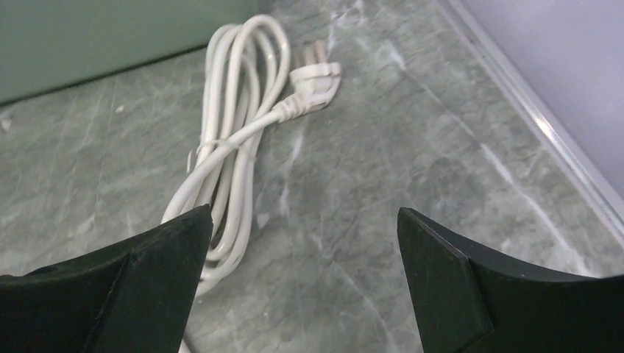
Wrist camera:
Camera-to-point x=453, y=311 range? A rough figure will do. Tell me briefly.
4 inches from the camera.
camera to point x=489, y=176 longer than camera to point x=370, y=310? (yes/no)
yes
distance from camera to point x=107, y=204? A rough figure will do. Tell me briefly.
Around 8 inches.
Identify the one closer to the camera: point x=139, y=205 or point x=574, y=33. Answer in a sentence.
Point x=139, y=205 is nearer the lens.
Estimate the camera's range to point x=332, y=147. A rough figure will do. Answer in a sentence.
It's roughly 9 inches from the lens.
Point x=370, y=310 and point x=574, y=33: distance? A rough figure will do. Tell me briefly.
Approximately 10 inches.
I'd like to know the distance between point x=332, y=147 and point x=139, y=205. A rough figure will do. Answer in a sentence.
That's roughly 5 inches.
